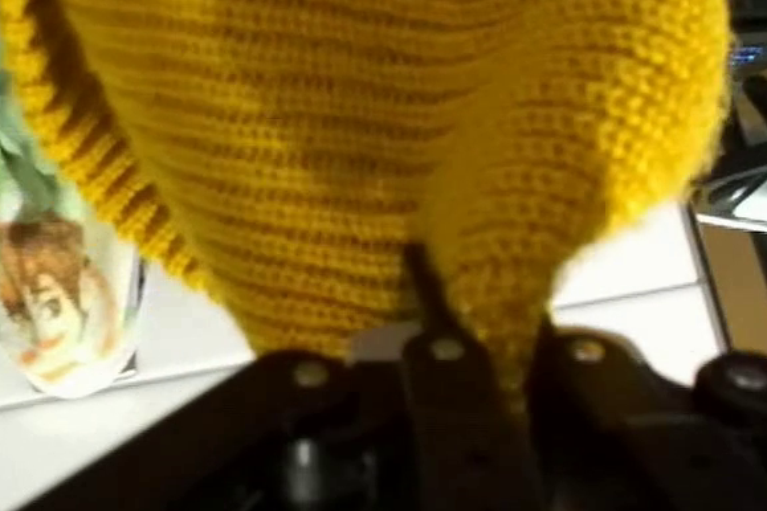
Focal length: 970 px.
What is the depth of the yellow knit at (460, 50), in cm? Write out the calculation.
Actual span ≈ 12.3 cm
Edges: (5, 50), (726, 50)
Span in the image = 726 - 5 = 721 px
Distance from the camera = focal length × actual span / span in the image = 970 × 12.3 / 721 = 16.5 cm
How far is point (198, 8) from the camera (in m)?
0.163
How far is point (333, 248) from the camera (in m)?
0.159
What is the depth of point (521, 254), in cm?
14.2
